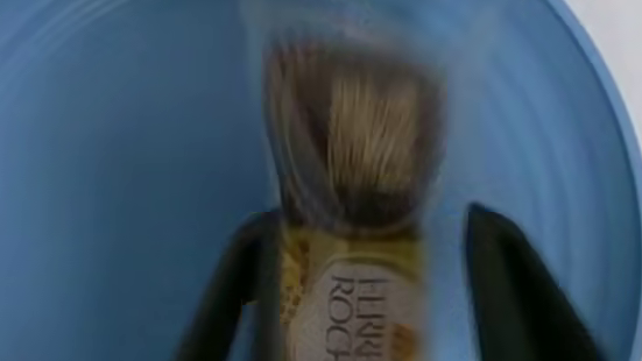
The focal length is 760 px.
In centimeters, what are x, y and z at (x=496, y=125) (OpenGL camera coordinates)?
(4.9, 1.5, -21.5)

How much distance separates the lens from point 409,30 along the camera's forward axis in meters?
0.219

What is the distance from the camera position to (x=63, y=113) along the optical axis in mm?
211

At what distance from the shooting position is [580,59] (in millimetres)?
206

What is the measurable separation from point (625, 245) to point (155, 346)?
5.03 inches

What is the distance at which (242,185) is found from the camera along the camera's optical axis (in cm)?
21.2

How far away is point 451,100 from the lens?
21.7 centimetres

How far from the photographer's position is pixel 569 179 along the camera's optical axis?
20.9 cm

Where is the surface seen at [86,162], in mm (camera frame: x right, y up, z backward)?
(-65, 5, -210)

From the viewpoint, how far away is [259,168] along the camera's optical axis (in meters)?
0.213

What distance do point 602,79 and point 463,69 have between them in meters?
0.037

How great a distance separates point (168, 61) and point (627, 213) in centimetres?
13.1

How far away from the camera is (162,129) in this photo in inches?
8.37

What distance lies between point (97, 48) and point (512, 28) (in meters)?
0.114

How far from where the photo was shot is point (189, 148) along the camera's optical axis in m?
0.212

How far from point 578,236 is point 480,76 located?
0.171ft

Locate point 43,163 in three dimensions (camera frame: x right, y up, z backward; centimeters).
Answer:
(-7.7, 0.4, -20.9)
